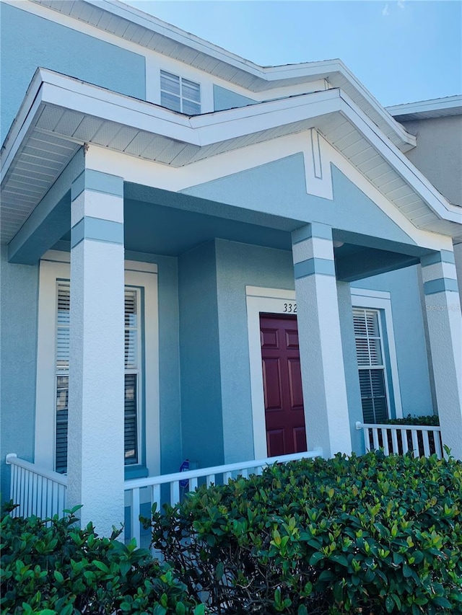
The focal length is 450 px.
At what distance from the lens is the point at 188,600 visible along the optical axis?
6.00ft

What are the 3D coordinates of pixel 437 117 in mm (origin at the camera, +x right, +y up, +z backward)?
(4188, 3860, -9148)

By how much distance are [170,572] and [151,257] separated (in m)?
4.37

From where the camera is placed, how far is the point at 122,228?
310cm

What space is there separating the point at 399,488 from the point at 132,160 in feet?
9.25

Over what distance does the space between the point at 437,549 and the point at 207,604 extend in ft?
3.98

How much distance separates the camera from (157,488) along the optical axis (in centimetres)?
305

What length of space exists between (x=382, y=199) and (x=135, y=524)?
4.01 meters

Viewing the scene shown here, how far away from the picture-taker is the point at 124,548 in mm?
2066

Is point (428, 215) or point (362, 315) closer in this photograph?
point (428, 215)

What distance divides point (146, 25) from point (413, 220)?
163 inches

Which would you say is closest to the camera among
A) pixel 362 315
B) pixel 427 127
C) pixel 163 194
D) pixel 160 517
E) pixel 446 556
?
pixel 446 556

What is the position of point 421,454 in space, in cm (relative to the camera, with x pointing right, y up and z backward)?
(269, -209, -640)

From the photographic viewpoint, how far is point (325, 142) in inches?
179

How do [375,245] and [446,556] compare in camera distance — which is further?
[375,245]

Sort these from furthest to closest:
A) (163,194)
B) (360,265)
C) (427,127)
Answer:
1. (427,127)
2. (360,265)
3. (163,194)

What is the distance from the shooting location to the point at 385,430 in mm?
5742

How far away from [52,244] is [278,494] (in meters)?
3.11

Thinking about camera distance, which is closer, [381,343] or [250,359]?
[250,359]

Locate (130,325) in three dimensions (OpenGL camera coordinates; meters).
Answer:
(-1.25, -0.22, -5.61)

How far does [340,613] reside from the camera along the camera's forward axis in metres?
2.11

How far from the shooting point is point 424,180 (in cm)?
491

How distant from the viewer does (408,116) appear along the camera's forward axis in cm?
937
